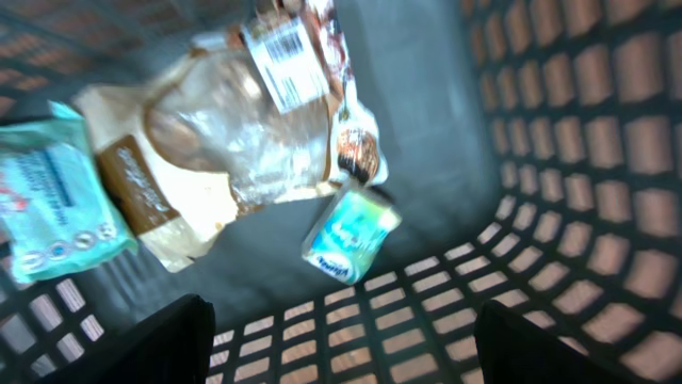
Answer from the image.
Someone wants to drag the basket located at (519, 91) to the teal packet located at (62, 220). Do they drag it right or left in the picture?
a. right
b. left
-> b. left
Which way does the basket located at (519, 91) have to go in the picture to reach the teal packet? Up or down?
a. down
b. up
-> a. down
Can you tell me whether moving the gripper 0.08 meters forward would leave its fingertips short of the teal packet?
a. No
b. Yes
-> b. Yes
